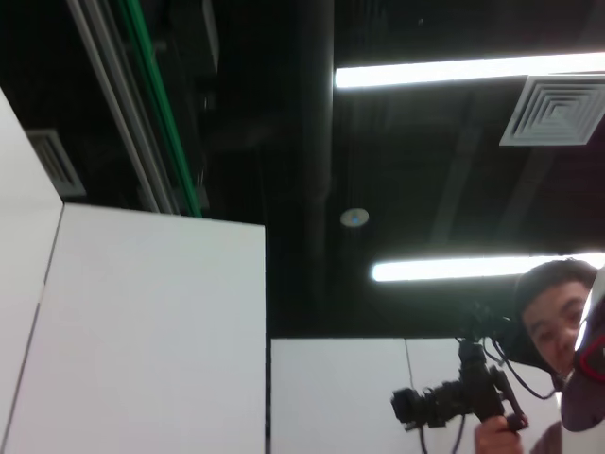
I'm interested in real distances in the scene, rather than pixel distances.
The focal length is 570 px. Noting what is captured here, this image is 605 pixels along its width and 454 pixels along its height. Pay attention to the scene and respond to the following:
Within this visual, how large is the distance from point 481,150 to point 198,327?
247.1 centimetres

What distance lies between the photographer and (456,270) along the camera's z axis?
4.075 m

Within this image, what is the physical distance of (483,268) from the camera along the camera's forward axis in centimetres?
403.5

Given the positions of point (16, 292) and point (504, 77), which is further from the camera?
point (504, 77)

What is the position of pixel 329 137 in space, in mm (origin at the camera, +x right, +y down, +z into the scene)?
(160, -460, 2848)

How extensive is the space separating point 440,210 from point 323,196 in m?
0.821

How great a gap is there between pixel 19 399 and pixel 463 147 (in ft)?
8.692

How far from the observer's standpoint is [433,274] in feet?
13.455

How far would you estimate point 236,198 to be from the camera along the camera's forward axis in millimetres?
3295

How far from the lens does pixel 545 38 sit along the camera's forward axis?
2505mm

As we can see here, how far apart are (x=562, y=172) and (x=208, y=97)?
197.7 cm

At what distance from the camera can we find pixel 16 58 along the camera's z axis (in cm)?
213.4

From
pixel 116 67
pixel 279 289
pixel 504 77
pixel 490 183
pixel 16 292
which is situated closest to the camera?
pixel 16 292

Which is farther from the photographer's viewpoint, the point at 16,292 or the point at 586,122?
the point at 586,122

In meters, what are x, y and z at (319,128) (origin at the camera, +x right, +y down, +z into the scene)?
(0.105, -0.492, 2.763)

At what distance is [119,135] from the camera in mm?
2421

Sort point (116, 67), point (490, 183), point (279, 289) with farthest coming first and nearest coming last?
1. point (279, 289)
2. point (490, 183)
3. point (116, 67)

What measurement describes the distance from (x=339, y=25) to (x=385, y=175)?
105.7cm

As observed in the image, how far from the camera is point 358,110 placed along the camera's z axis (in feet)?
9.482

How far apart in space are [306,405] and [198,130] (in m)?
1.737

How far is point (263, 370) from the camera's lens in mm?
956

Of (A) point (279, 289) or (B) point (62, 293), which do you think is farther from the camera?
(A) point (279, 289)

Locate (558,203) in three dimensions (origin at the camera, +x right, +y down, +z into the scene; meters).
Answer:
(1.540, -0.157, 3.427)
